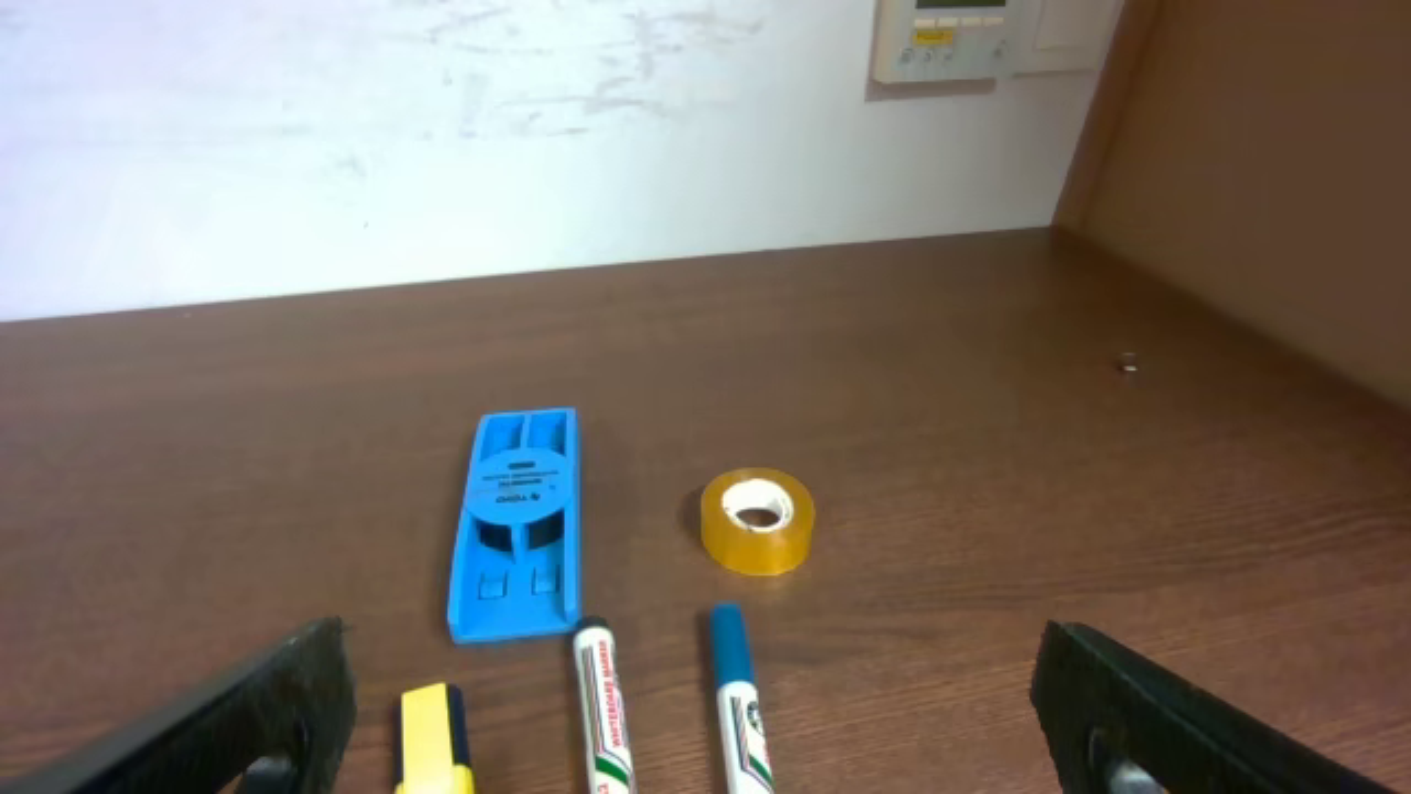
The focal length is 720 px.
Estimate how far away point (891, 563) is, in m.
0.335
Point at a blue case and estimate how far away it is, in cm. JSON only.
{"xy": [516, 537], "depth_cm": 31.7}
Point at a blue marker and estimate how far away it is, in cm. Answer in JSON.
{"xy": [737, 695], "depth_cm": 26.1}
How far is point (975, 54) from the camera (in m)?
0.607
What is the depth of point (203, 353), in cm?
50.0
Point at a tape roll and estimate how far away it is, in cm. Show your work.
Location: (757, 503)
Endpoints: (702, 521), (812, 521)
Apparent size = 812 - 702 = 110 px
Physical size ~ 5.2 cm
Depth = focal length * physical size / apparent size = 720 * 5.2 / 110 = 34.0 cm
